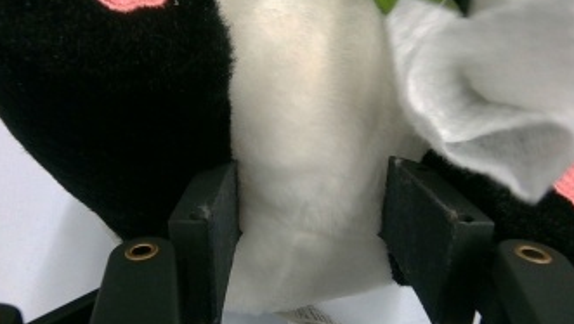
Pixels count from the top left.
- Could you check if the wipe at x=500, y=101 is closer to the camera than 0.2 meters? Yes or no?
- Yes.
- At what distance from the camera does point x=318, y=45 appear?
- 0.093 meters.
- I'd like the distance from the camera to point x=222, y=153.
- 0.092 meters.
- When you look at this photo, can you tell me which of the two, point x=368, y=19 or point x=33, y=116, is positioned farther away from the camera that took it?
- Point x=368, y=19.
- In this photo, does point x=467, y=283 lie less than 0.03 meters from the point the shot was taken from? Yes or no?
- No.
- What's the camera depth reading for point x=302, y=191?
- 0.094 meters.
- From where this photo was taken, how far away is point x=108, y=141?
- 0.086 meters.
